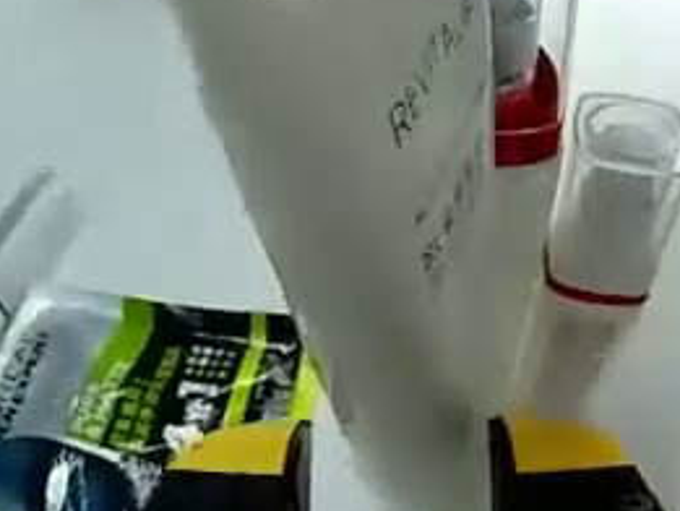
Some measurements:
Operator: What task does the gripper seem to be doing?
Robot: It seems to be picking up or moving a pale tube among other packaged items.
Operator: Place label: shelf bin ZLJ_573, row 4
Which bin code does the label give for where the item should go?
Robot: The label gives bin code ZLJ_573.
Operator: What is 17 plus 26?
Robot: It is 43
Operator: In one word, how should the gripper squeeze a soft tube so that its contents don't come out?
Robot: Gently
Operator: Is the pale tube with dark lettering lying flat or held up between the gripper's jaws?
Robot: It is held up between the gripper's jaws.
Operator: Is the surface at [259, 405] out past 42 cm from the camera? Yes or no?
Robot: No
